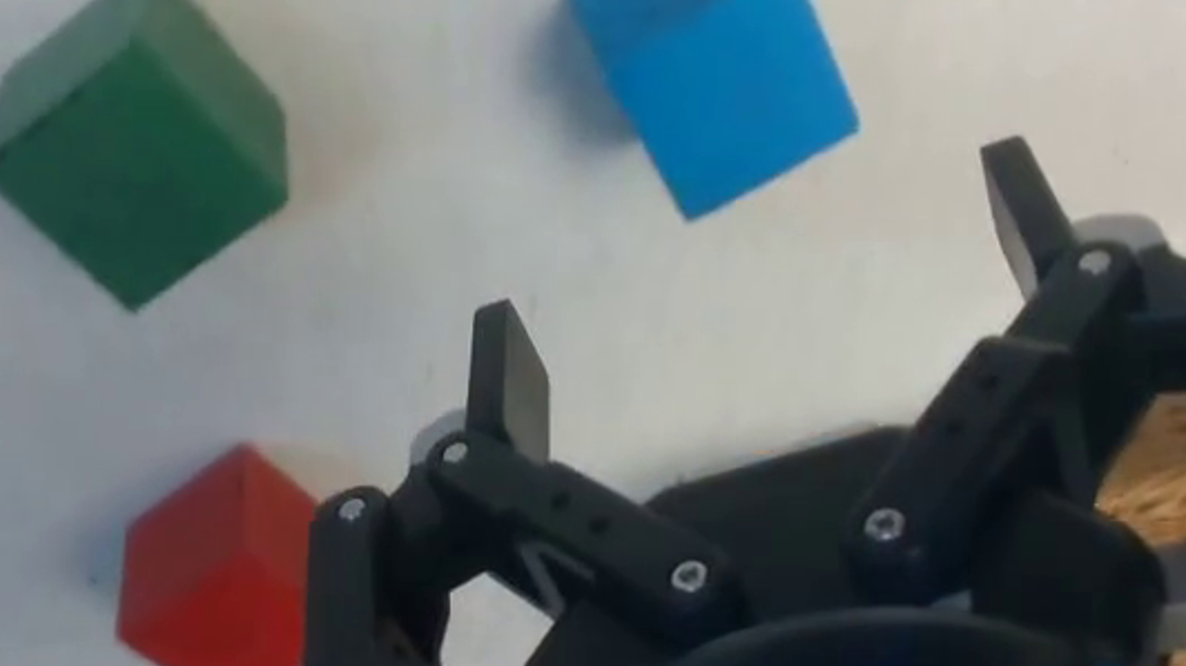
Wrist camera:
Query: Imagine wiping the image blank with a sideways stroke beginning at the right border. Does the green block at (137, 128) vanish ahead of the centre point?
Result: no
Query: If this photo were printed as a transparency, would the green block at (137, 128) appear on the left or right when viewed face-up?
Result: left
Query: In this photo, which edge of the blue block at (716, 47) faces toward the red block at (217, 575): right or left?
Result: left
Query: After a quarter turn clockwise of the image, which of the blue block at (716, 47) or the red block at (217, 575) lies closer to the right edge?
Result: the blue block
